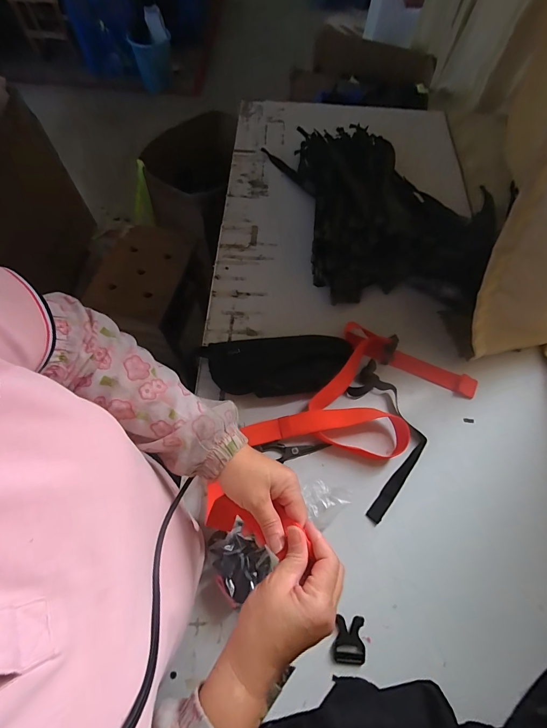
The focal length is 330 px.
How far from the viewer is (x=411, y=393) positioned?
65.3 centimetres

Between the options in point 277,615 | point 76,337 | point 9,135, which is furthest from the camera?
point 9,135

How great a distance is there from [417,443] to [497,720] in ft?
1.224

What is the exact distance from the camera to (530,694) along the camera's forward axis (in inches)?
18.22

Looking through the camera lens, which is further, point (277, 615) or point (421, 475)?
point (421, 475)

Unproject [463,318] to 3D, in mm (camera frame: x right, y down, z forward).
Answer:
(414, -100, 719)

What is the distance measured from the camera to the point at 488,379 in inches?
25.92

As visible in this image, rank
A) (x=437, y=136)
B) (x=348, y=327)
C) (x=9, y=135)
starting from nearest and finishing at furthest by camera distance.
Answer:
(x=348, y=327)
(x=437, y=136)
(x=9, y=135)

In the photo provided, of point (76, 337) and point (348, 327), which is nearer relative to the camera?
point (76, 337)

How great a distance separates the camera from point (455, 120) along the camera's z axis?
1054mm

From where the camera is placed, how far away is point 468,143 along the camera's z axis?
97.9 centimetres

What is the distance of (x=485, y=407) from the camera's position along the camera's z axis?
0.641 meters

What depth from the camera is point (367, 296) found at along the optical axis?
0.738m

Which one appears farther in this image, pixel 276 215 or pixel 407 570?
pixel 276 215

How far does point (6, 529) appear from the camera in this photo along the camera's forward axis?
0.168m

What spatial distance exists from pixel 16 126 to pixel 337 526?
5.627 feet

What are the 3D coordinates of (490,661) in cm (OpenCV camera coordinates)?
(31.1, 42.8, 47.4)

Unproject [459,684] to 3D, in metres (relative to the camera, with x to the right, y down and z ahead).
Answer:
(0.260, 0.448, 0.462)

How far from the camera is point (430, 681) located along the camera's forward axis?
18.28 inches

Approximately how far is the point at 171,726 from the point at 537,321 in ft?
2.375

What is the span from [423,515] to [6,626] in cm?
57.5

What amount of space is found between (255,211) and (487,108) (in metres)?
0.872

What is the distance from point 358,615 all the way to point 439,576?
0.477 ft
